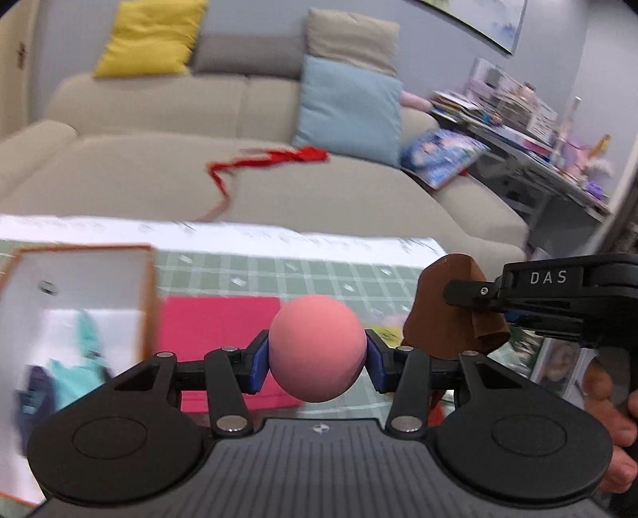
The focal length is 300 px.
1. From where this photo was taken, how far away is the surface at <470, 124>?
1148 mm.
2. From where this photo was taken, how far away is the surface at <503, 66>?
1199 mm.
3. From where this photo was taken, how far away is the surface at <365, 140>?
1053 mm.
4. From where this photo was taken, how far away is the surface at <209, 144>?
907 mm.
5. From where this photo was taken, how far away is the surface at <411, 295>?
530 mm.
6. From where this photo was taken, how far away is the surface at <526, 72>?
1206 mm.
